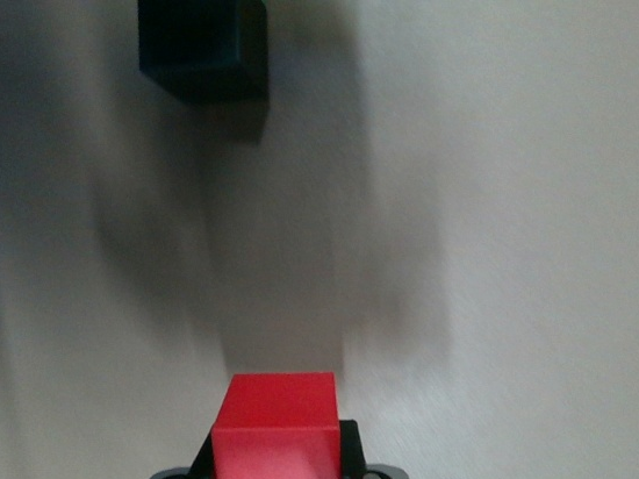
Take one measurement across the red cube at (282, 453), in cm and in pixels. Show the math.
Actual size ≈ 3.4 cm
Endpoints: (213, 455), (340, 453)
Size in the image = √((340 − 213)² + (455 − 453)²) = 127 px
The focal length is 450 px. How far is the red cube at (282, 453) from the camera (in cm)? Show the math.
Distance from the camera = focal length × actual size ÷ size in the image = 450 × 3.4 ÷ 127 = 12.0 cm
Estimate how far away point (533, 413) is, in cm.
18.1
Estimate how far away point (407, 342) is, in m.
0.18
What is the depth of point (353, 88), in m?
0.17
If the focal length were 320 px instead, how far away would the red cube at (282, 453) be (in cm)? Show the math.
Distance from the camera = focal length × actual size ÷ size in the image = 320 × 3.4 ÷ 127 = 8.6 cm
